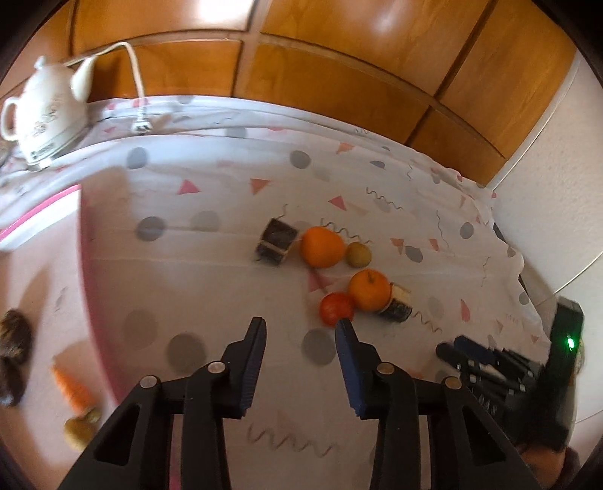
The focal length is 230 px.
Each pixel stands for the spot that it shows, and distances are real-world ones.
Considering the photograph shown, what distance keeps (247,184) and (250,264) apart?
0.11 meters

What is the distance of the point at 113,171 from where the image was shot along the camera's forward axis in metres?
0.20

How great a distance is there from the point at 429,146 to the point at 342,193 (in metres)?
0.35

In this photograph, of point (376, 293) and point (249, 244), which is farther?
point (249, 244)

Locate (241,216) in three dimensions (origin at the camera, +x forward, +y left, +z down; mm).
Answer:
(228, 59, -47)

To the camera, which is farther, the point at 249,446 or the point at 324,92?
the point at 324,92

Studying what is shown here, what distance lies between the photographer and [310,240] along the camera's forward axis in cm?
19.9

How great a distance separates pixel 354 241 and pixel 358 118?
0.996 ft

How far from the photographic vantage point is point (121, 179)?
0.20 m

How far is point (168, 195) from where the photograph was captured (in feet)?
0.69

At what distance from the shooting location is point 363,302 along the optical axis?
0.19 meters

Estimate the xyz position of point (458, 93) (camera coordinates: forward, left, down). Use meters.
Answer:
(0.312, -0.349, -0.370)

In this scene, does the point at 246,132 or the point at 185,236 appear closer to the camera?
the point at 185,236

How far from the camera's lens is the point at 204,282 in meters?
0.18

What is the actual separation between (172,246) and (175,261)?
0.053 ft

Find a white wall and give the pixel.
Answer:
(546, 211)

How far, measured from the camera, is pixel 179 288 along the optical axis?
0.17m

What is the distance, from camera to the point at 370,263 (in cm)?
24.8
